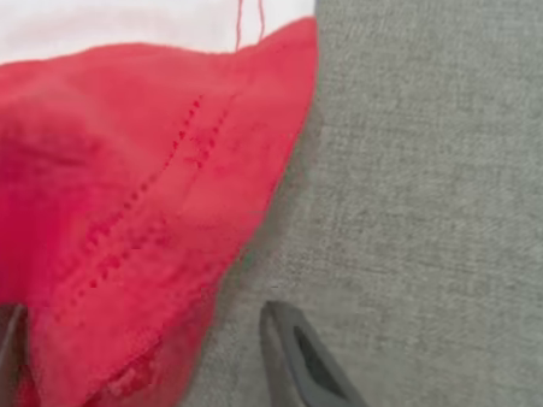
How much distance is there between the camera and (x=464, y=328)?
108mm

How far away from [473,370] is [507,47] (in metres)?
0.080

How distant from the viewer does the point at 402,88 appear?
0.142 meters

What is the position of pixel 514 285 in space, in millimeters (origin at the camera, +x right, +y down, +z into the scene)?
(42, 15, 113)

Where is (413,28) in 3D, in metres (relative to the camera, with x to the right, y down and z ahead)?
(0.033, -0.042, 0.156)

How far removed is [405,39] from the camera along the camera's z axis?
0.153 metres

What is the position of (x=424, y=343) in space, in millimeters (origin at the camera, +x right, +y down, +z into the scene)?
(26, 24, 106)

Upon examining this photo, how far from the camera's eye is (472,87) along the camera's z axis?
0.466 feet

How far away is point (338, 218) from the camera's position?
0.398 ft

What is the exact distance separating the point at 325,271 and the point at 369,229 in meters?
0.013

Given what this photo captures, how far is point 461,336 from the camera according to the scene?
107 millimetres

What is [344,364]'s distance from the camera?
104 mm

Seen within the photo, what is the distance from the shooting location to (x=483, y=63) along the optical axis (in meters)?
0.147

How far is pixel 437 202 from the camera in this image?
4.84 inches
